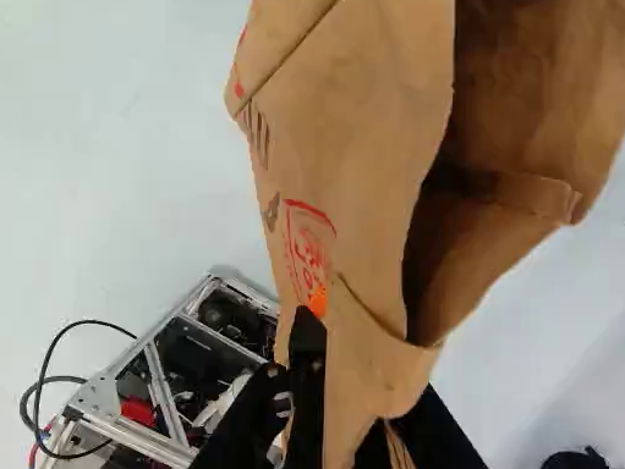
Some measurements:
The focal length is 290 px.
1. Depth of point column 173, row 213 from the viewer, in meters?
roughly 0.897m
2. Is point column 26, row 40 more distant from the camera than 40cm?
yes
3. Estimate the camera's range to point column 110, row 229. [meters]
roughly 0.918m
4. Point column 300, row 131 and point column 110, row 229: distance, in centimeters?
roughly 101.6cm
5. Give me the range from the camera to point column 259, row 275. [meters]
roughly 0.924m
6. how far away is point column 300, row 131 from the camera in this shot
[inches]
roughly 3.7in
